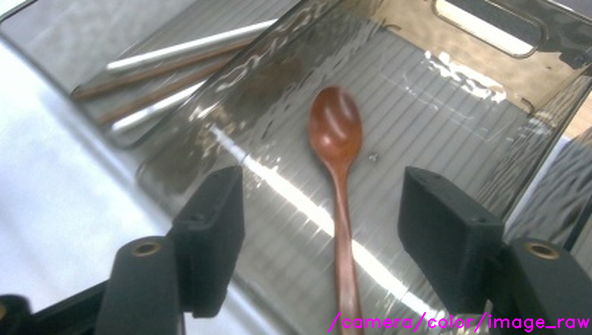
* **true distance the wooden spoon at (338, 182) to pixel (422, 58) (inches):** 5.9
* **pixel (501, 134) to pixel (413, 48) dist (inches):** 4.2
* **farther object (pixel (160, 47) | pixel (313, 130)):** pixel (160, 47)
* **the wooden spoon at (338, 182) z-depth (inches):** 8.8
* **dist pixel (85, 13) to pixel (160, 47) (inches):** 2.5
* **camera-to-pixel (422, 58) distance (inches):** 11.2
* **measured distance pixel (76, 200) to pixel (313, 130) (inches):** 7.4
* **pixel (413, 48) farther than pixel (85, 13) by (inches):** 1.5
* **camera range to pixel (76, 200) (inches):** 9.4
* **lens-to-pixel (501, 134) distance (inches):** 10.0
